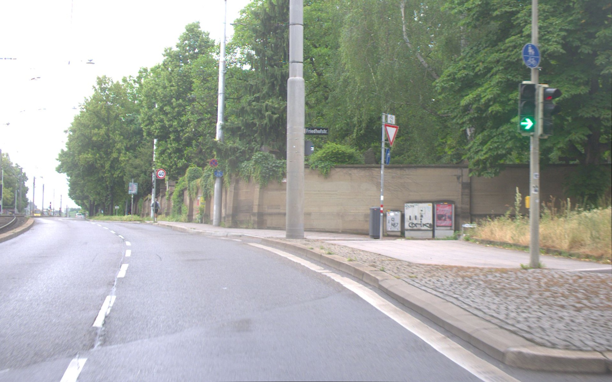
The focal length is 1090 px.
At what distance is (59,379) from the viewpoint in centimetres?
800

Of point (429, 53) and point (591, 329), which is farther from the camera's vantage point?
point (429, 53)

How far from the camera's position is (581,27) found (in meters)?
37.3

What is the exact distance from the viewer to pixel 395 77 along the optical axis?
43350mm

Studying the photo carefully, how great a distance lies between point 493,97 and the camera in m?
38.6

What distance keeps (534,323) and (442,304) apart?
174 centimetres

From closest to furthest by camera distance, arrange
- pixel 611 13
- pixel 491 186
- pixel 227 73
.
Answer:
1. pixel 611 13
2. pixel 491 186
3. pixel 227 73

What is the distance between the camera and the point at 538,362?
8.12 meters

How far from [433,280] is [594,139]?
28.1m

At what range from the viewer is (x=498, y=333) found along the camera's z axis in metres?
9.41

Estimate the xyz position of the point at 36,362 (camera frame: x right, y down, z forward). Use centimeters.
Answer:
(-215, 140, 877)

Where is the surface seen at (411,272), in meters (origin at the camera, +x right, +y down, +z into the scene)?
(1.46, 1.16, 14.80)

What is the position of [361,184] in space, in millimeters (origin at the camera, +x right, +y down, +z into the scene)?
(2399, -96, 45443)

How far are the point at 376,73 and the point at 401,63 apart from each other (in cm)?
130

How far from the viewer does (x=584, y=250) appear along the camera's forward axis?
69.6ft

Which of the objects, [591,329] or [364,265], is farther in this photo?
[364,265]

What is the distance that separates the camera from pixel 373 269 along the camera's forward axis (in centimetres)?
1539

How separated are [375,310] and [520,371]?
151 inches

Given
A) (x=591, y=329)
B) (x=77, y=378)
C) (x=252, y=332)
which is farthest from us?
(x=252, y=332)

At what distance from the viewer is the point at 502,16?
39333mm

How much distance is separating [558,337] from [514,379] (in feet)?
3.69

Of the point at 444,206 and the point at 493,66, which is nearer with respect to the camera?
the point at 493,66

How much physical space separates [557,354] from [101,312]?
5.48 meters
